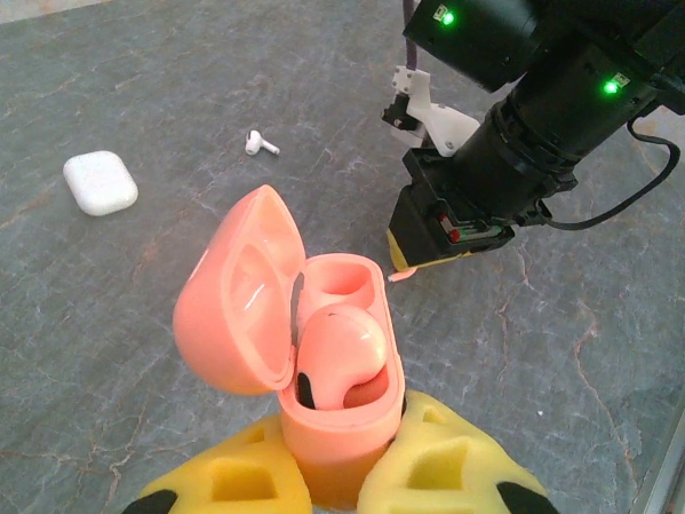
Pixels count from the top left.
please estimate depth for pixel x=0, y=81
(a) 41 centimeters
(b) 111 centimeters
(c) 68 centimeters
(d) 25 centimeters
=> (a) 41 centimeters
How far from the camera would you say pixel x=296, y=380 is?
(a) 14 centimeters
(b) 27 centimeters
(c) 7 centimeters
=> (c) 7 centimeters
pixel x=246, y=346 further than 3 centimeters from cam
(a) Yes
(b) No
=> (a) Yes
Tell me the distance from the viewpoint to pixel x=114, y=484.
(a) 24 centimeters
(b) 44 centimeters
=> (a) 24 centimeters
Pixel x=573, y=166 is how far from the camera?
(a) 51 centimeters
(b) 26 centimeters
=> (b) 26 centimeters
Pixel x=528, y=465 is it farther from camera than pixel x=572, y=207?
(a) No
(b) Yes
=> (a) No
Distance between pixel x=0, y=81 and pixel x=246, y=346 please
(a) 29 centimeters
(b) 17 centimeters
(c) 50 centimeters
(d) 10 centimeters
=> (c) 50 centimeters
